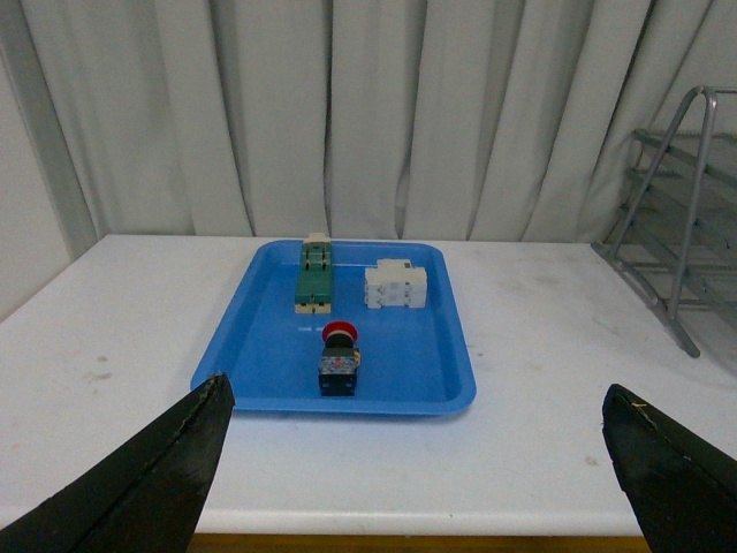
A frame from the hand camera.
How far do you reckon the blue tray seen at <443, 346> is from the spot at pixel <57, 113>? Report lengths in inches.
24.7 inches

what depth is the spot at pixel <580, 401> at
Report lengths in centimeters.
45.7 centimeters

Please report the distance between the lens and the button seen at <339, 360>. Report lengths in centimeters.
45.1 centimeters

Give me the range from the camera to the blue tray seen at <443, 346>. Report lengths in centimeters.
50.1 centimeters

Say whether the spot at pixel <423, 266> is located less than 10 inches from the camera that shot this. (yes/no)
no

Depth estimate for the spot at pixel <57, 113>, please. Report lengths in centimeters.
64.8 centimeters

